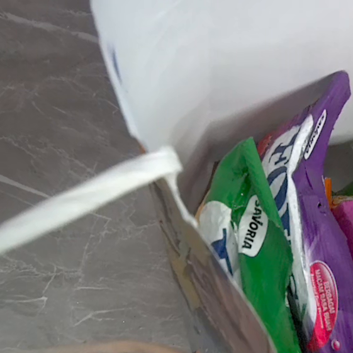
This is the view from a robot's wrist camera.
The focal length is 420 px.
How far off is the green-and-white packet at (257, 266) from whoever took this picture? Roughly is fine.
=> That's 143 mm.
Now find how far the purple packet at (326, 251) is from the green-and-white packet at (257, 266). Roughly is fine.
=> Looks like 39 mm.
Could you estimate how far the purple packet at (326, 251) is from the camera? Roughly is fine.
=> Roughly 164 mm.
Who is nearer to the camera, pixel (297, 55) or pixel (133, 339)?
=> Pixel (297, 55), by the look of it.
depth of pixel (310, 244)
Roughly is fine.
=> Roughly 166 mm from the viewpoint.
